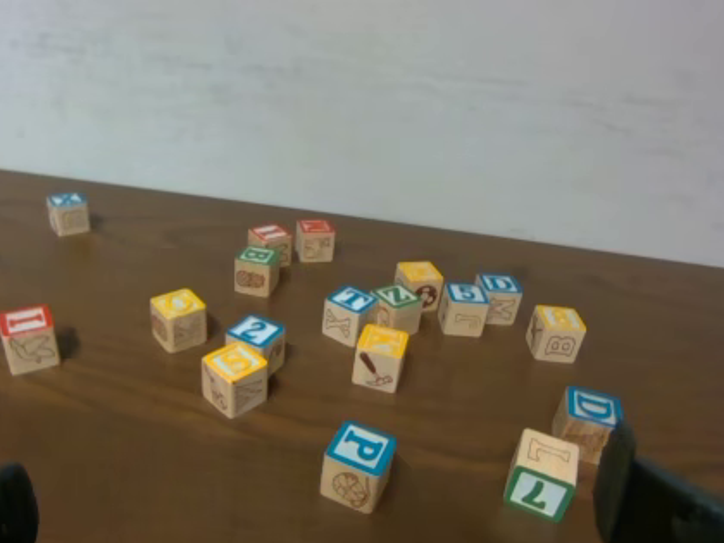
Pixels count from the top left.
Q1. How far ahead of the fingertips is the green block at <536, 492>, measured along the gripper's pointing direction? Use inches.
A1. Approx. 6.0in

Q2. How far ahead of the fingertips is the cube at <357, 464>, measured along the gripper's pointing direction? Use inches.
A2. Approx. 5.8in

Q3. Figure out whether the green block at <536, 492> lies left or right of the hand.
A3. Right

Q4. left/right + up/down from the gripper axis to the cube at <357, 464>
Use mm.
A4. 22mm to the right / 114mm down

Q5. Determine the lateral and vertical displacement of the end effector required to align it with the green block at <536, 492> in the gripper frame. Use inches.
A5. 4.6in to the right / 5.3in down

